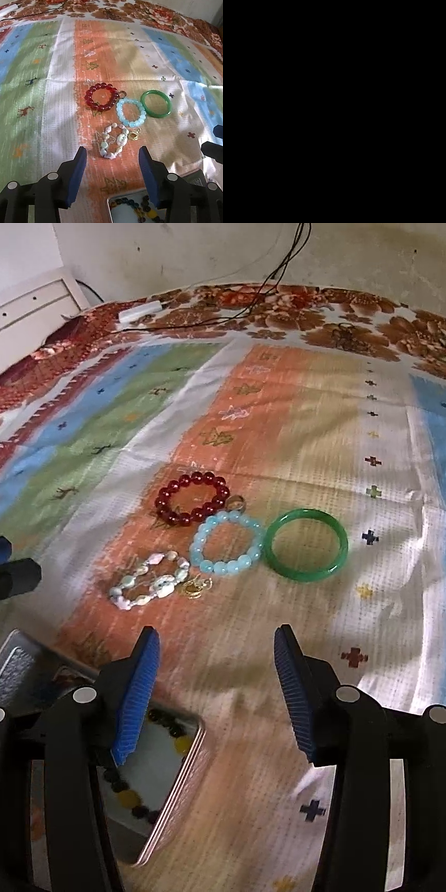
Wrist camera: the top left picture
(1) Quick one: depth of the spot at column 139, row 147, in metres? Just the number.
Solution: 0.239
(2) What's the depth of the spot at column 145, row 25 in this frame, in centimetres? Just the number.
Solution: 63.2
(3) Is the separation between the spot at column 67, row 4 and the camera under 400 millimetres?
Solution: Nope
